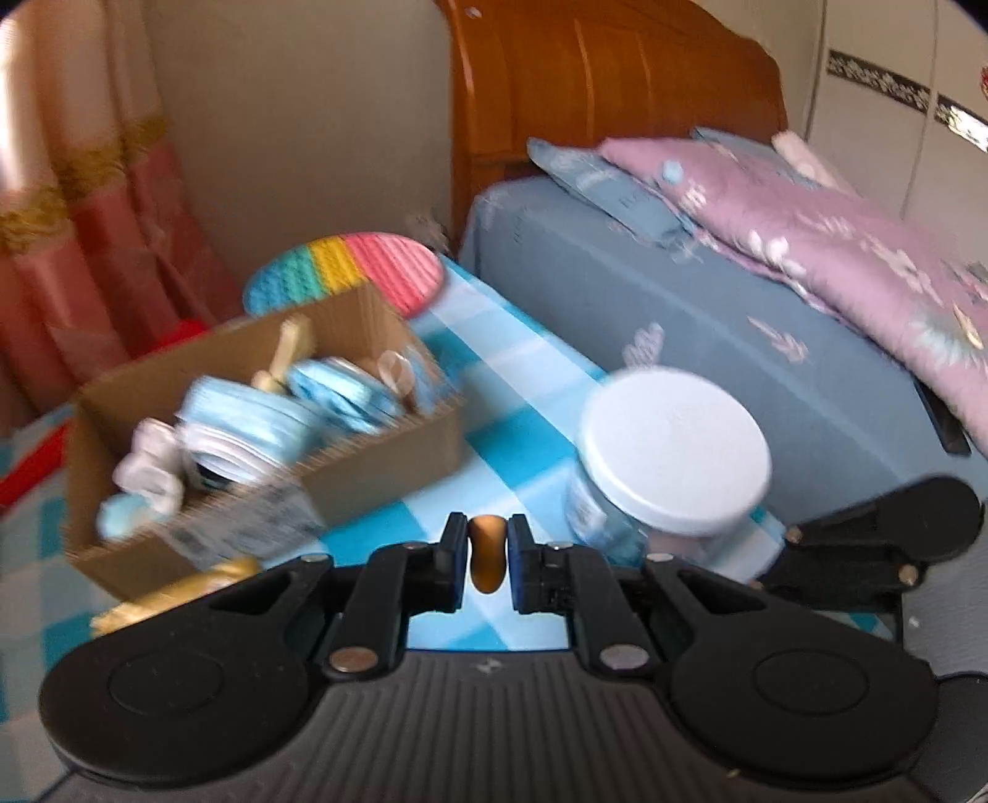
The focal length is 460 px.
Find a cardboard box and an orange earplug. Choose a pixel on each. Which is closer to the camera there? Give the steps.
Cardboard box: at (358, 475), depth ~ 22.6 cm
Orange earplug: at (488, 530), depth ~ 13.5 cm
Compare the depths: 13.5 < 22.6
Closer to the camera: orange earplug
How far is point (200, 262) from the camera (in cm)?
78.5
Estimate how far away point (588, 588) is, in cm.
8.2
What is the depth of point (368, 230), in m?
1.117
